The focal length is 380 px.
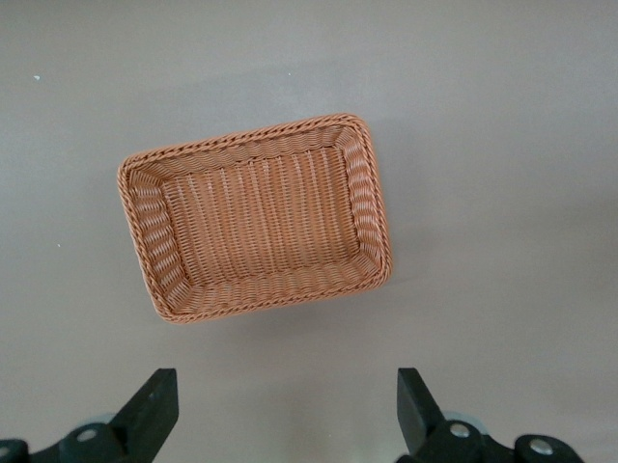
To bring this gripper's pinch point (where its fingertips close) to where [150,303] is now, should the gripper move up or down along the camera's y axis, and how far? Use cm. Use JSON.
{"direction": "down", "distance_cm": 4.3}

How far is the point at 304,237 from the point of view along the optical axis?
0.57 metres

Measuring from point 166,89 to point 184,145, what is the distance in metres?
0.10

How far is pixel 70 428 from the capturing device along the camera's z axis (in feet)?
2.01

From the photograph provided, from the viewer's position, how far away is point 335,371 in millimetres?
607

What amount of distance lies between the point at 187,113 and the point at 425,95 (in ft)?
1.12

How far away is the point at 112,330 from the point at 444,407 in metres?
0.56

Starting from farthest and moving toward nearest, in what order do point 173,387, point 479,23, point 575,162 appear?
1. point 575,162
2. point 479,23
3. point 173,387

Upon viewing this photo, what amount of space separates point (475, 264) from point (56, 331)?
0.67 metres

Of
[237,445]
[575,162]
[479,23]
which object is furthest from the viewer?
[237,445]

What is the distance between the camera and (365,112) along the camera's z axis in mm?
538

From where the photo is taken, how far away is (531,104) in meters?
0.54

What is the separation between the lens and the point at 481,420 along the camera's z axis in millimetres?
628

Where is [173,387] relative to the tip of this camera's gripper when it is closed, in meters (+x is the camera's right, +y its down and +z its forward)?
(-0.045, -0.002, -0.016)

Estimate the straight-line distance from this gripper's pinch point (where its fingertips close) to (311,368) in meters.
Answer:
0.47

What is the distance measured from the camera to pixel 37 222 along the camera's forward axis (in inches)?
21.87

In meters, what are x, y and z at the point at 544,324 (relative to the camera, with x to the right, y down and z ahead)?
(0.376, 0.144, 0.601)

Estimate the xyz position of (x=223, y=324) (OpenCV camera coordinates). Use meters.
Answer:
(-0.140, 0.140, 0.590)

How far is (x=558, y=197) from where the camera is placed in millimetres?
565

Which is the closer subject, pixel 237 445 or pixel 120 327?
pixel 120 327

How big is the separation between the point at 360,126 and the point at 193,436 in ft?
1.84

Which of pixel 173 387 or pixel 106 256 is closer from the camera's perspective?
pixel 173 387

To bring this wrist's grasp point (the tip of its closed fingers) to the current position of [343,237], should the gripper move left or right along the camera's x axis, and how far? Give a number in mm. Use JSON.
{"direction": "right", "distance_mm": 58}

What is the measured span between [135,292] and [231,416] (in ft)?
0.84

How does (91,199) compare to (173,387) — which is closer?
(173,387)

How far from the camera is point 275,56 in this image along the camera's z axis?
1.712 feet

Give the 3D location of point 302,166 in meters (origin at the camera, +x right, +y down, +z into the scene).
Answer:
(-0.014, -0.101, 0.548)
